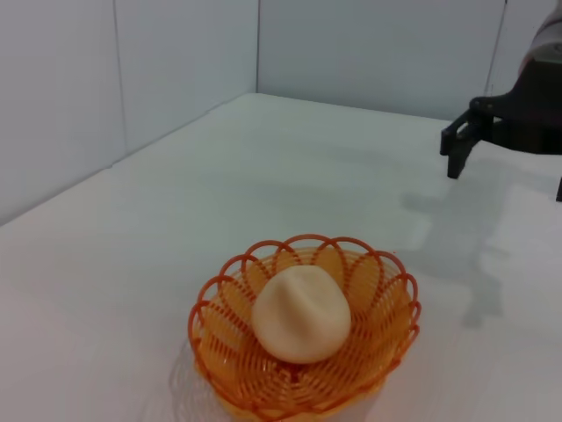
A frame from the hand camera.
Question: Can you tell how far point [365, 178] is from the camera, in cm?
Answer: 64.6

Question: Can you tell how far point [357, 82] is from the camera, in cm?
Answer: 89.9

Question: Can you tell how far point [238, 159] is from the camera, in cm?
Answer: 67.3

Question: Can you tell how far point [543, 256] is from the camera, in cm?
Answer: 50.9

